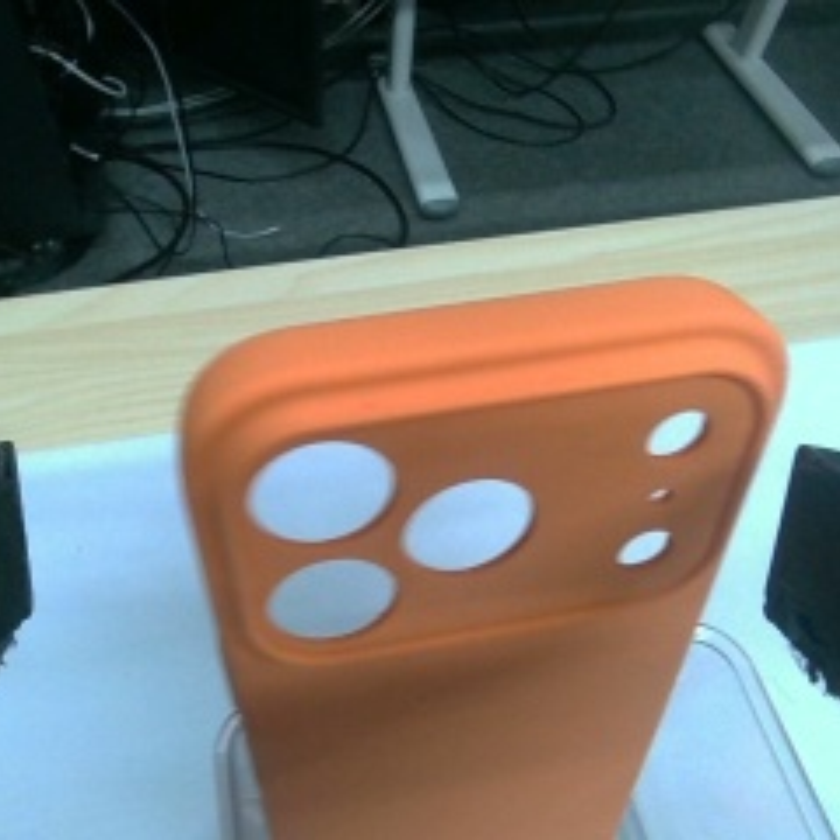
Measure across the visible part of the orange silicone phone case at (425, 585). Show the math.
Actual size ≈ 7.0 cm
Edges: (214, 614), (724, 545)
Apparent size = √((724 − 214)² + (614 − 545)²) = 515 px
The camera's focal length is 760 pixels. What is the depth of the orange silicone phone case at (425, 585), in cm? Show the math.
Depth = focal length × actual size / apparent size = 760 × 7.0 / 515 = 10.3 cm
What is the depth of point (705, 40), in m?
1.628
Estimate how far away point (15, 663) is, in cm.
21.9
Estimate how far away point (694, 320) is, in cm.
8.4
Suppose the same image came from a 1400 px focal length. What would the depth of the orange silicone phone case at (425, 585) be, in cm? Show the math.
Depth = focal length × actual size / apparent size = 1400 × 7.0 / 515 = 19.0 cm
